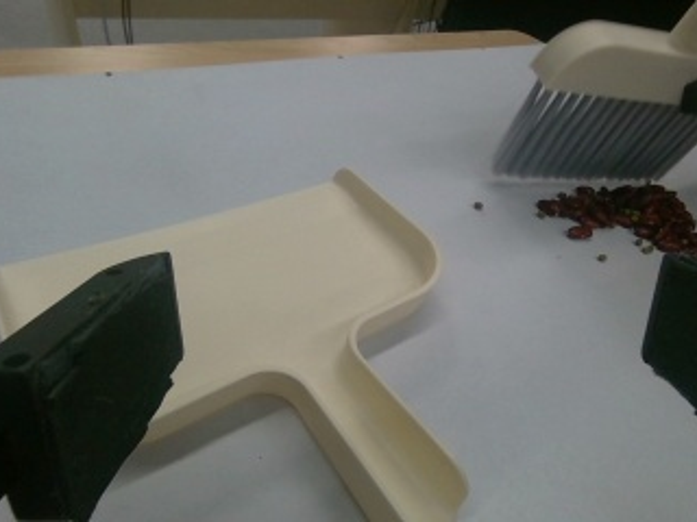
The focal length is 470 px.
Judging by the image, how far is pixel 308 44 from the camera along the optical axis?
509 millimetres

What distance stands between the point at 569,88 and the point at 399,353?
0.171m

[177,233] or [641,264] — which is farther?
[641,264]

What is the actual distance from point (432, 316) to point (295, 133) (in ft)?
0.563

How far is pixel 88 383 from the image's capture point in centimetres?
6.5

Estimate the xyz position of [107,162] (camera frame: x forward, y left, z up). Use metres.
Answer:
(0.265, 0.133, 0.055)

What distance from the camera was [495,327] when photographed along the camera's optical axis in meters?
0.221

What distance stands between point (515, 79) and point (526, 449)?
421mm

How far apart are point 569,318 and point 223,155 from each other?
0.216 m

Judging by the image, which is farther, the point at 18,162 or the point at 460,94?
the point at 460,94

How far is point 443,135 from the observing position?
0.359m

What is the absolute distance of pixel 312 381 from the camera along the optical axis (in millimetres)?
182

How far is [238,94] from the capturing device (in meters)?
0.355

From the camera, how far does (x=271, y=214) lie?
0.251 meters

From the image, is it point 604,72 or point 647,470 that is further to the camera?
point 604,72

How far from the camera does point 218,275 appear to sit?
214mm

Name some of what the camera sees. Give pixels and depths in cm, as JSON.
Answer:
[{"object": "dustpan", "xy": [260, 294], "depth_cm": 20.9}]

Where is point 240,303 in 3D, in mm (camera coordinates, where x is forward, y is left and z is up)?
(204, 46, -18)
